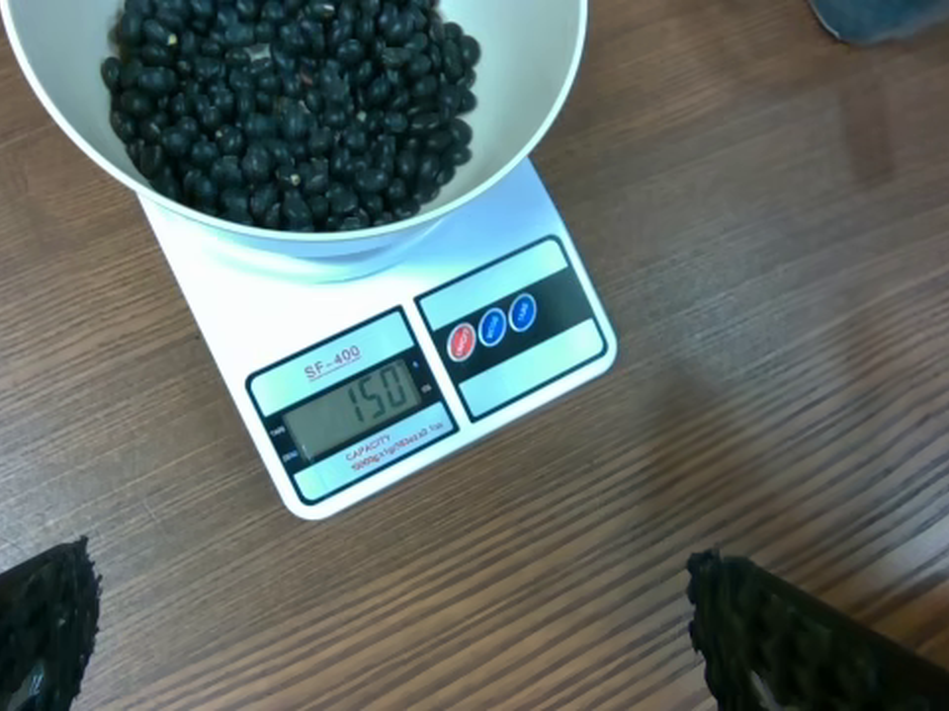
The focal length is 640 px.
Query: Forward gap along the gripper's pointing direction between gripper tips and the bean-filled bowl seen at (536,119), in inches? Roughly is fine. Just the number.
Result: 5
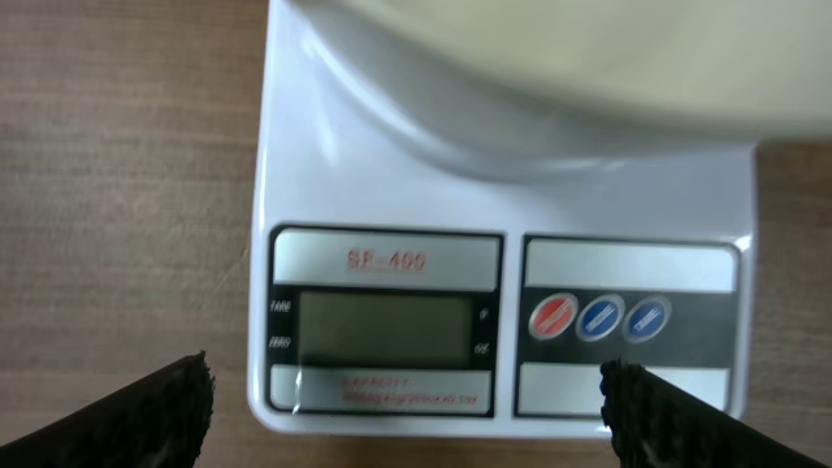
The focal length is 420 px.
Query: Forward gap along the gripper's pointing direction between gripper tips and the grey display seen at (384,329), in inches? Roughly is fine. Just the number.
Result: 1
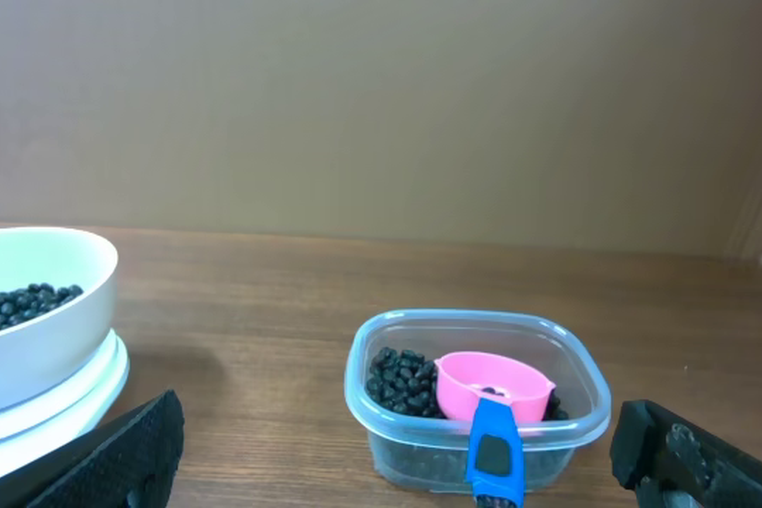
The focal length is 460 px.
Query: Forward gap along the gripper's pointing direction between gripper tips and the blue handle seen at (496,455), in inches? Roughly is fine. Just the number.
Result: 3
